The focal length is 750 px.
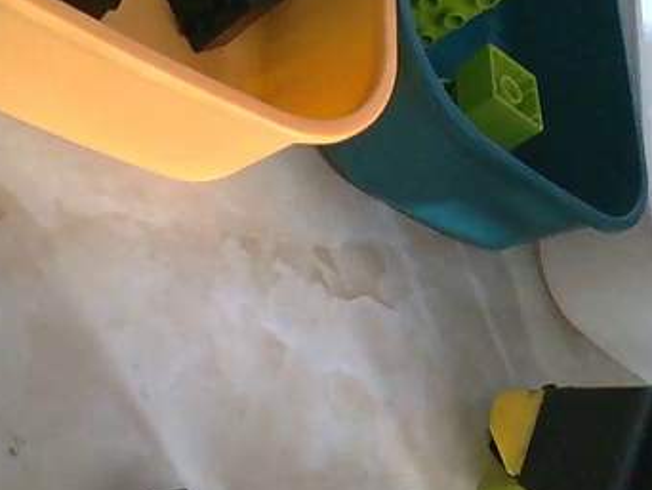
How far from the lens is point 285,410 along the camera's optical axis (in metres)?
0.254

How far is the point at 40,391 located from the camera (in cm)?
19.5

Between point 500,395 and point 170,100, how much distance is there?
0.610ft

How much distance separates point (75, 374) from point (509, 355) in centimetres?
22.1

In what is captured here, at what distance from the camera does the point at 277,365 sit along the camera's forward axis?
25.9 centimetres

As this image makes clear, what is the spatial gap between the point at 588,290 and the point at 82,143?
25.9 cm

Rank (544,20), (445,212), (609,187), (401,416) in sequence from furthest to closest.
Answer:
(544,20) > (609,187) > (445,212) > (401,416)

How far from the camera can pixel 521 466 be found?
0.930 ft

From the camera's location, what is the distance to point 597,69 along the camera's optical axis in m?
0.391

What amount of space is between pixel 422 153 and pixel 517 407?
0.102 metres

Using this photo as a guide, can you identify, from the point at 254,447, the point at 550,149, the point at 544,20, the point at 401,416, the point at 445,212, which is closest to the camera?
the point at 254,447

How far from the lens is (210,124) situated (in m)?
0.201

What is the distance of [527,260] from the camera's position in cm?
39.8

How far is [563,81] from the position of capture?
1.323ft

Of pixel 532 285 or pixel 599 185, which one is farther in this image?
pixel 532 285

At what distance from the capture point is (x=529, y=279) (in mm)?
393

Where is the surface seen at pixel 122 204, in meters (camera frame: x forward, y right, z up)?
(0.234, -0.065, 0.013)

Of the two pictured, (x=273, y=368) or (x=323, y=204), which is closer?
(x=273, y=368)

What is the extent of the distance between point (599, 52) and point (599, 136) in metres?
0.048

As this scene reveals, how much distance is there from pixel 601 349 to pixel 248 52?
0.822ft

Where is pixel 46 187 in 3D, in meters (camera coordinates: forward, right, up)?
(0.217, -0.083, 0.017)

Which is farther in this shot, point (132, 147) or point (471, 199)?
point (471, 199)

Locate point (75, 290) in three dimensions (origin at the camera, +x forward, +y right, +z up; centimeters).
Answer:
(21.3, -7.3, -1.3)
